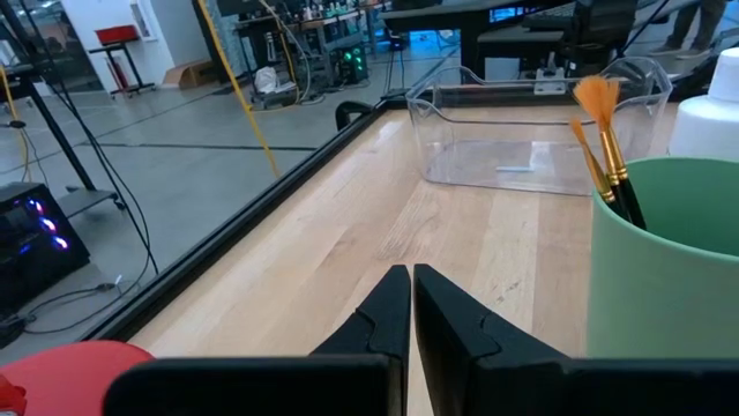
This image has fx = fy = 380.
Is the pixel column number of the brush handle at pixel (632, 202) higher than that of the image's centre column? yes
From the camera's view, does the thin brush at pixel (598, 173) add to the count of things on the gripper's left side? no
The thin brush at pixel (598, 173) would fall on which page of a book spread, right or left, if the image is printed as-is? right
